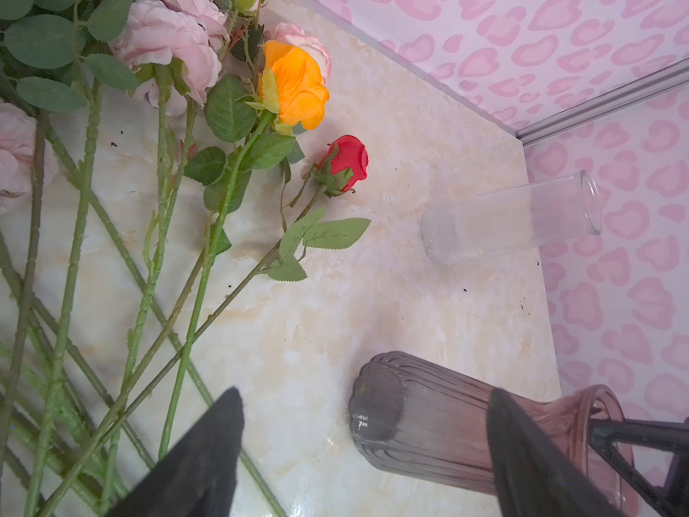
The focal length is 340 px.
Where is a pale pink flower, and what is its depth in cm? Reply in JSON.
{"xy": [289, 34], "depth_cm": 32.5}
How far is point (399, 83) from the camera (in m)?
0.517
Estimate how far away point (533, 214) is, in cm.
37.4
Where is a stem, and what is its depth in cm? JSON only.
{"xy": [41, 120], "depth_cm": 21.4}
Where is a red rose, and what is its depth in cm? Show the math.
Position in the image: (352, 156)
Endpoints: (331, 173), (365, 148)
Size in the image = √((365 - 331)² + (173 - 148)²) = 42 px
Physical size ≈ 4.6 cm
Distance from the camera = focal length · physical size / size in the image = 340 · 4.6 / 42 = 37.2 cm
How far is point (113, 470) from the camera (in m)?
0.208
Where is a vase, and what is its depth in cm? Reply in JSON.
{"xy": [416, 405], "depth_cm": 29.0}
